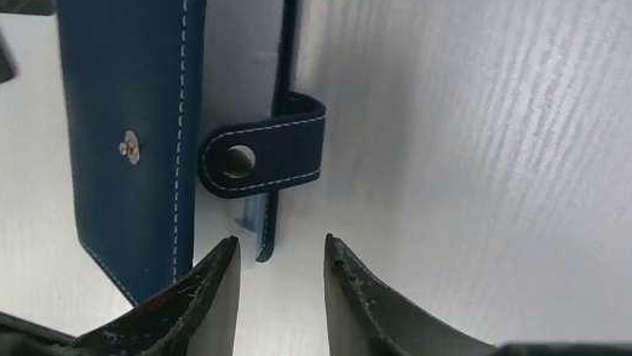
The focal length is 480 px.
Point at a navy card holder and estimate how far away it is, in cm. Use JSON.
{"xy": [153, 131], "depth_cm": 11.3}
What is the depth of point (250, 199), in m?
0.158
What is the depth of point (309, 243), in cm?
16.8
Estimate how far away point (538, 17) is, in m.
0.124
